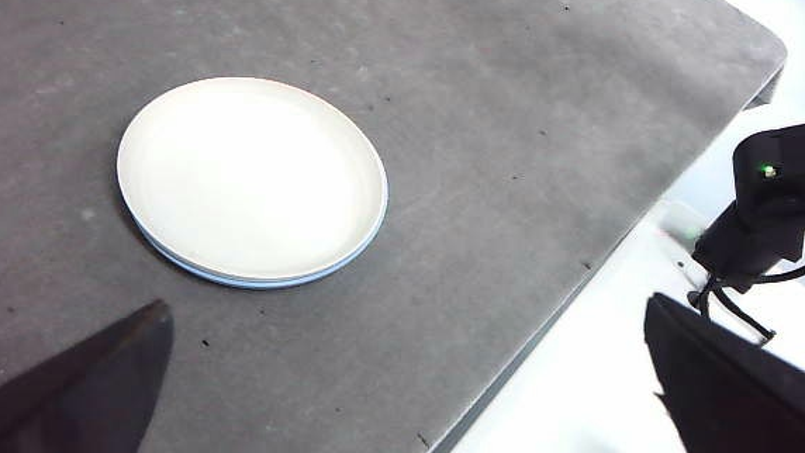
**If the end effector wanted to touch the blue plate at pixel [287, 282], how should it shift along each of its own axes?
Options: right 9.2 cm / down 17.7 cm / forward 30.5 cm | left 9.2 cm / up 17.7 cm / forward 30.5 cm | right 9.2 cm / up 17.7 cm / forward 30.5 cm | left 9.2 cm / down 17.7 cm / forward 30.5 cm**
left 9.2 cm / down 17.7 cm / forward 30.5 cm

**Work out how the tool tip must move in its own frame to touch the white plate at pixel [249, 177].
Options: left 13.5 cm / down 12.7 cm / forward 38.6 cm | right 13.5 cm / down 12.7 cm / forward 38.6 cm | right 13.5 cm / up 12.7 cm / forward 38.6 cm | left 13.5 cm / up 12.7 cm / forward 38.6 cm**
left 13.5 cm / down 12.7 cm / forward 38.6 cm

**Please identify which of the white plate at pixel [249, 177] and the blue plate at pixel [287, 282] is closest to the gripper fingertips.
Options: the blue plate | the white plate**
the blue plate

